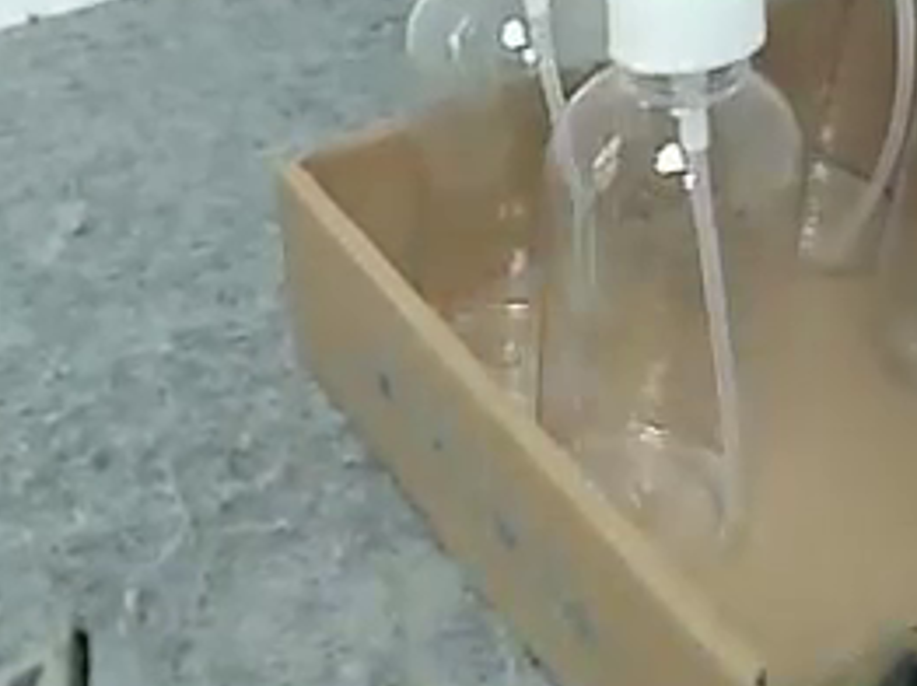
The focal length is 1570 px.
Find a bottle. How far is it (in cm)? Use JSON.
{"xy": [670, 201], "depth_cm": 23.3}
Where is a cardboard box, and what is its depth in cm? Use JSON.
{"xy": [904, 502], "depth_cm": 27.8}
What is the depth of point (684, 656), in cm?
21.1
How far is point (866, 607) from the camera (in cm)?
26.4
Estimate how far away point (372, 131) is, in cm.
29.5
